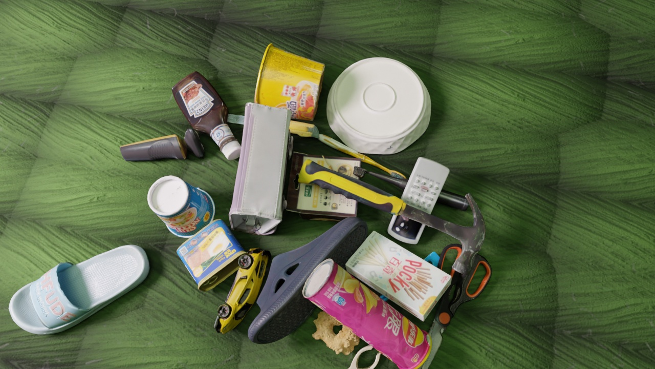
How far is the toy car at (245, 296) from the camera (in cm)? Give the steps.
Edges: (259, 247), (225, 333)
Actual size across the line of sight ≈ 15.6 cm
Size in pixels = √((259 − 225)² + (333 − 247)²) = 92 px
Focal length ≈ 470 px
Depth = focal length × actual size ÷ size in pixels = 470 × 15.6 ÷ 92 = 79.7 cm
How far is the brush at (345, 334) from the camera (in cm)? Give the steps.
Edges: (432, 252), (335, 353)
Actual size across the line of sight ≈ 23.7 cm
Size in pixels = √((432 − 335)² + (353 − 252)²) = 140 px
Depth = focal length × actual size ÷ size in pixels = 470 × 23.7 ÷ 140 = 79.6 cm
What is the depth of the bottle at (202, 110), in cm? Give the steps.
Edges: (184, 77), (236, 159)
Actual size across the line of sight ≈ 19.0 cm
Size in pixels = √((236 − 184)² + (159 − 77)²) = 97 px
Depth = focal length × actual size ÷ size in pixels = 470 × 19.0 ÷ 97 = 92.1 cm
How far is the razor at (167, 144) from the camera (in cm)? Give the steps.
Edges: (120, 149), (201, 142)
Actual size across the line of sight ≈ 15.8 cm
Size in pixels = √((201 − 120)² + (149 − 142)²) = 81 px
Depth = focal length × actual size ÷ size in pixels = 470 × 15.8 ÷ 81 = 91.7 cm
